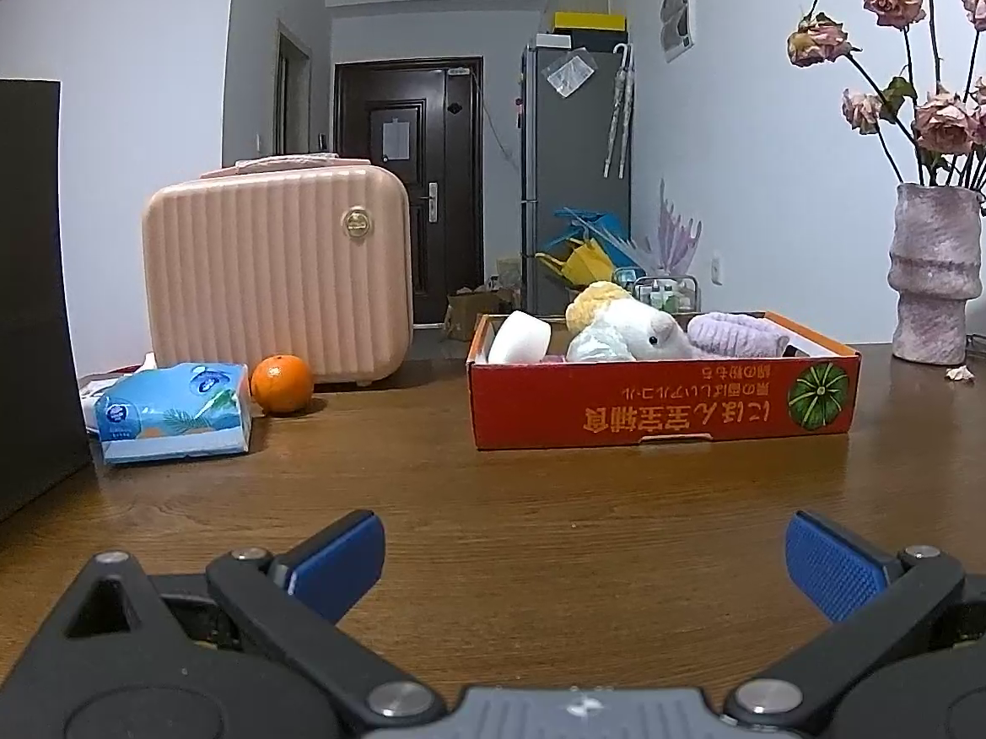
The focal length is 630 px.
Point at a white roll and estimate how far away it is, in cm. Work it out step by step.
Pixel: (522, 338)
Opposite edges: (497, 333), (546, 354)
Apparent span = √((546 − 497)² + (354 − 333)²) = 53 px
Real span ≈ 4.7 cm
Depth = focal length × real span / apparent span = 630 × 4.7 / 53 = 55.9 cm
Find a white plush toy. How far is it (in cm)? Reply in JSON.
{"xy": [625, 331], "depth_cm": 53.3}
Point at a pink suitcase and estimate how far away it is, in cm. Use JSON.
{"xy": [264, 261], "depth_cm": 59.9}
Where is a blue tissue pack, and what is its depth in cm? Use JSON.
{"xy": [185, 410], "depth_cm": 43.9}
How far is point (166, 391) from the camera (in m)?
0.45
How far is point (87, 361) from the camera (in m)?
2.46
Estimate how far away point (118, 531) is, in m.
0.33
